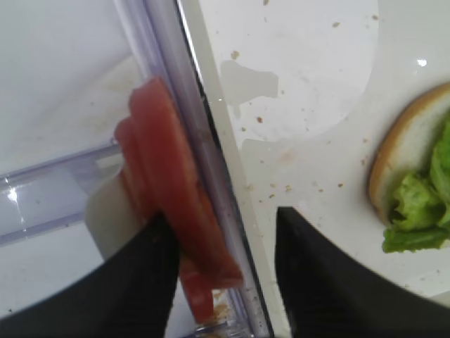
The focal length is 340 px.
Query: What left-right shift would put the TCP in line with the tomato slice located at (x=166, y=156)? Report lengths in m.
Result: left 0.019
